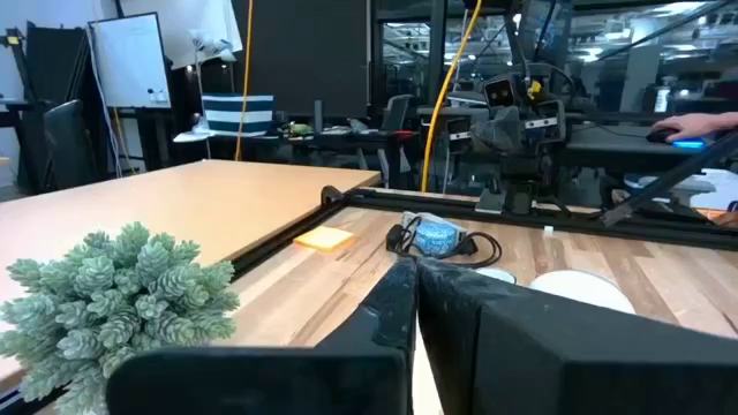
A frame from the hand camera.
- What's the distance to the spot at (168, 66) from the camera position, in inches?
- 144.7 inches
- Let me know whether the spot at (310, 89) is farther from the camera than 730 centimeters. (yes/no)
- no
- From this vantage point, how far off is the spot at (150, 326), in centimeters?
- 23.9 centimeters
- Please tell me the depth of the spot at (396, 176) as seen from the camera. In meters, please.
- 2.525 meters
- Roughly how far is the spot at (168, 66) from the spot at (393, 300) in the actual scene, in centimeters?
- 438.4 centimeters
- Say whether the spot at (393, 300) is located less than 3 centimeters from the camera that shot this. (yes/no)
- no
